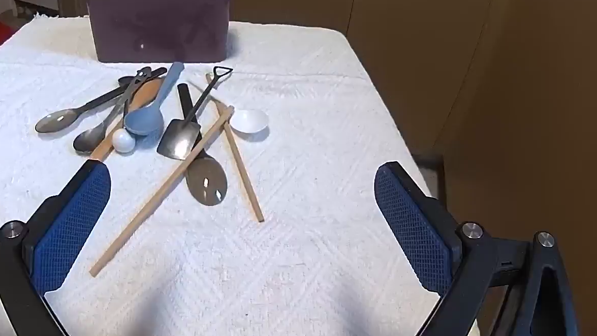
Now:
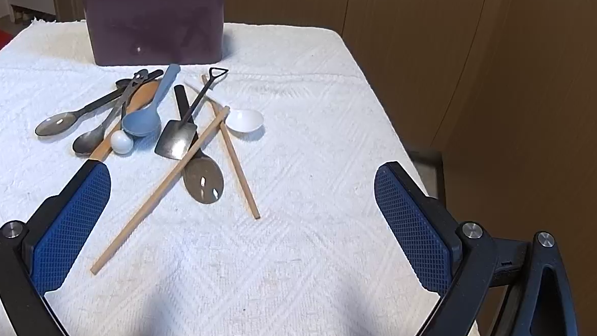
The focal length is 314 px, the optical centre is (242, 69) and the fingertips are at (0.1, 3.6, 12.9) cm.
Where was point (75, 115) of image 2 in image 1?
[76, 112]
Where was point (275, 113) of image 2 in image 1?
[280, 113]
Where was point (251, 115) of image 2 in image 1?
[256, 115]
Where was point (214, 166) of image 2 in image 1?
[218, 167]
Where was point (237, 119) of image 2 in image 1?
[241, 119]
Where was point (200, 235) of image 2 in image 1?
[203, 237]
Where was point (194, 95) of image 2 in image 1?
[198, 94]
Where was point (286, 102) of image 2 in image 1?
[291, 103]
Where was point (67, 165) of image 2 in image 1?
[67, 163]
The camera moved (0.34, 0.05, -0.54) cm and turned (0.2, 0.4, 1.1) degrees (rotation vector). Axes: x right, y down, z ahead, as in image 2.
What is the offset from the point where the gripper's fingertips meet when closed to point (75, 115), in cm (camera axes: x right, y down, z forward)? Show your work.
Match in image 1: (76, 112)
Lens distortion: too large to triangulate
Depth ≈ 29.8 cm
Right of the camera ≈ -17.7 cm
Down from the camera ≈ 4.9 cm
From the fingertips = (right, down, depth) − fingertips = (-17.7, 4.9, 29.8) − (0.1, 3.6, 12.9) = (-17.8, 1.3, 16.9) cm
Between the fingers? no
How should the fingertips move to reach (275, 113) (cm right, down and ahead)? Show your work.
Match in image 1: (280, 113)
Lens distortion: small
Corrected for the turn = (280, 113) rotated by (-0.2, -0.4, -1.1) degrees = (279, 113)
Disparity in x = 279 − 275 = 4 px, too small to triangulate
Depth ≈ 33.6 cm
Right of the camera = (x − centre x) × depth / focal length = (275 − 242) × 33.6 / 314 = 3.5 cm
Down from the camera = (y − centre y) × depth / focal length = (113 − 69) × 33.6 / 314 = 4.7 cm
From the fingertips = (right, down, depth) − fingertips = (3.5, 4.7, 33.6) − (0.1, 3.6, 12.9) = (3.4, 1.1, 20.7) cm
Between the fingers? no
